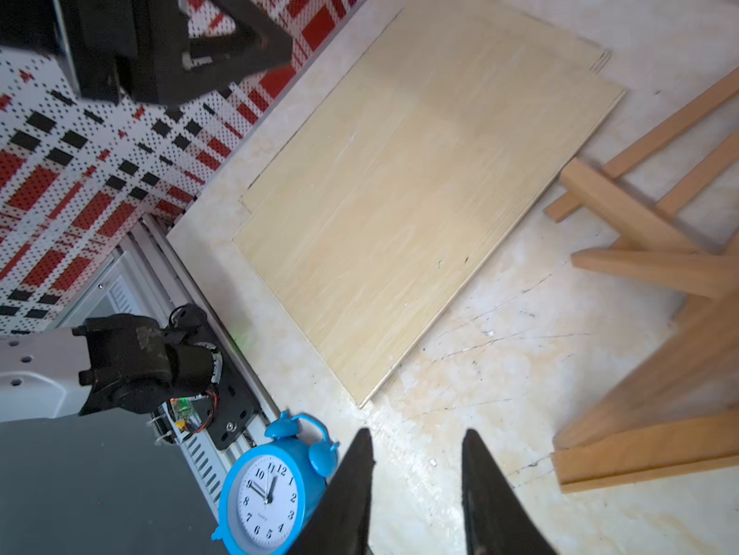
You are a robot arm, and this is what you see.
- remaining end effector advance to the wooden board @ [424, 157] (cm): 36.5
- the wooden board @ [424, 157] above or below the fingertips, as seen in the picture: above
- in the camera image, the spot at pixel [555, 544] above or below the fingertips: below
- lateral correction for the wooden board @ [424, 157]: right
